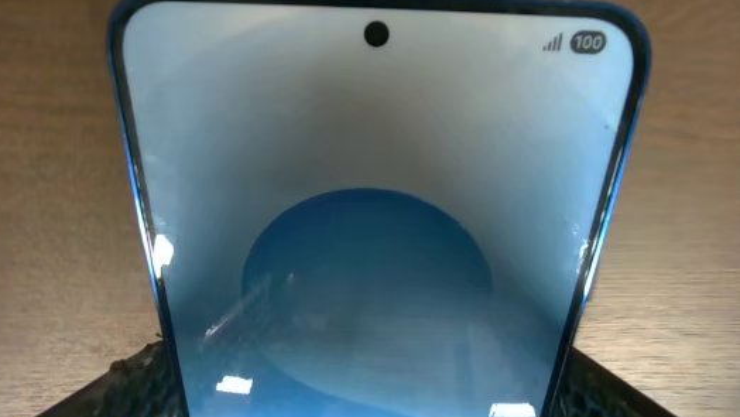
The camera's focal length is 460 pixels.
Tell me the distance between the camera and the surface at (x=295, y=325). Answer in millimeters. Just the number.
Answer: 83
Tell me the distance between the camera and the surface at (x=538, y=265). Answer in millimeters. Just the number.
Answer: 76
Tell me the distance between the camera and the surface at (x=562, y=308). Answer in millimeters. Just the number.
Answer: 79
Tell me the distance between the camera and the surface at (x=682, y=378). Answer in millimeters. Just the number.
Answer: 218
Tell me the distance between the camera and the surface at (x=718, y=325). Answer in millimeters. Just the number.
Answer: 211
